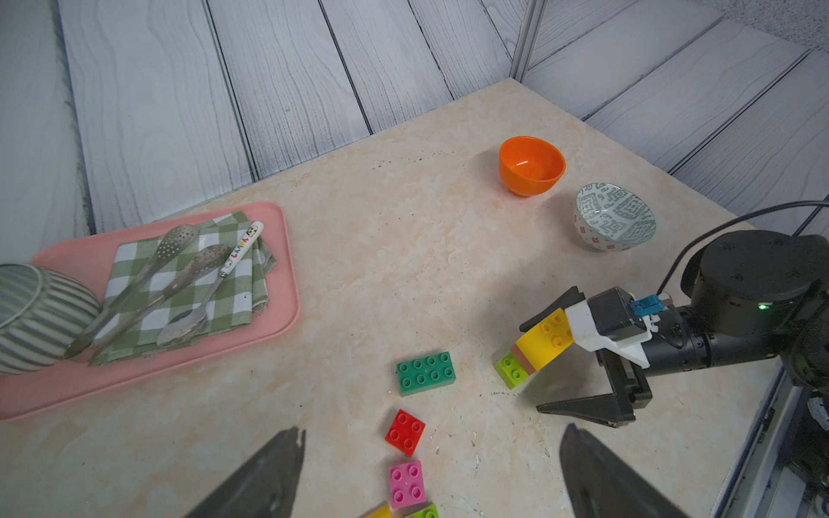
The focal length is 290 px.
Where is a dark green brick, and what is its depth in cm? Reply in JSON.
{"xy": [427, 373], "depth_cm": 32.7}
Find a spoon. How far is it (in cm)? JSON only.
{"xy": [191, 320], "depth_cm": 32.6}
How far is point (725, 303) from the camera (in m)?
0.21
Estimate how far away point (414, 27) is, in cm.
52.9
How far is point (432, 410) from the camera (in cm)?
32.2
